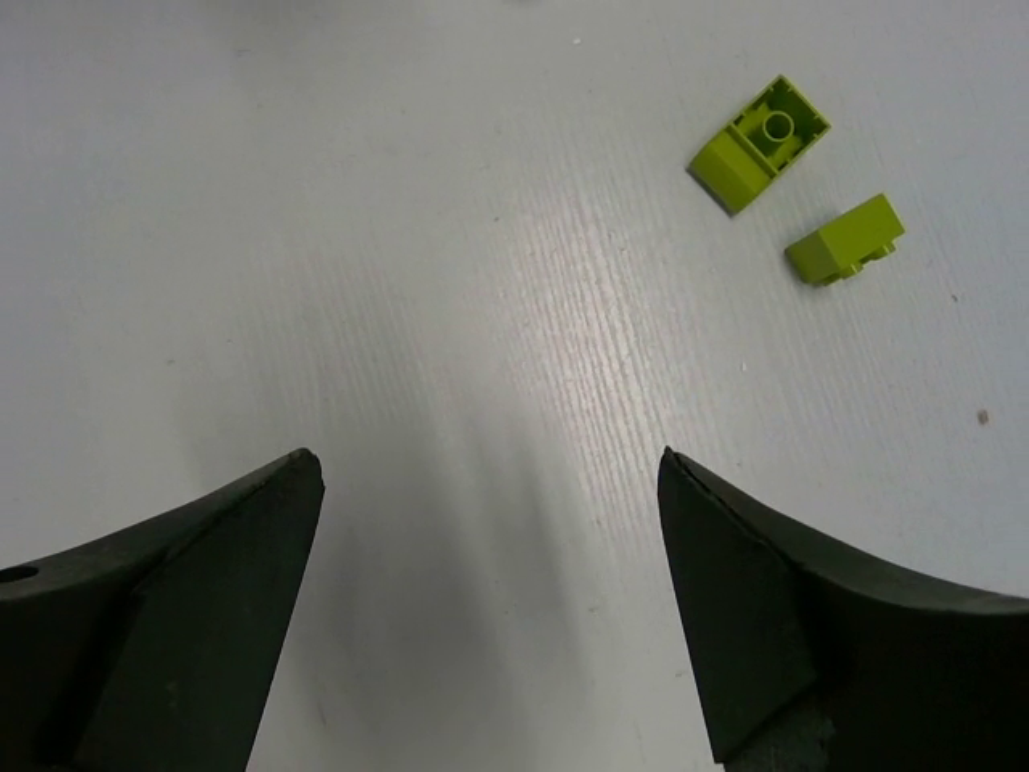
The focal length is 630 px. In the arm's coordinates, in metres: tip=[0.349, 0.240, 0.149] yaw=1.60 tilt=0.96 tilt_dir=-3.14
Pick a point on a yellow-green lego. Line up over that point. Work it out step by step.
Yellow-green lego: pixel (777, 127)
Where the gripper would land: (490, 452)
Error right in the image: about 0.122 m
Error up in the image: about 0.141 m
Image right, in the arm's axes = (cos(yaw), sin(yaw)) = (cos(1.60), sin(1.60)) = (-0.029, 1.000)
Image up, in the arm's axes = (-sin(yaw), cos(yaw)) = (-1.000, -0.029)
Move = error right * image right + error up * image up = 0.122 * (-0.029, 1.000) + 0.141 * (-1.000, -0.029) = (-0.145, 0.118) m
Target = tip + move = (0.349, 0.240) + (-0.145, 0.118) = (0.204, 0.358) m
Length of the move = sqrt((-0.145)^2 + 0.118^2) = 0.187 m
Lined up before the move (within 0.02 m)? 0.187 >= 0.02, so no
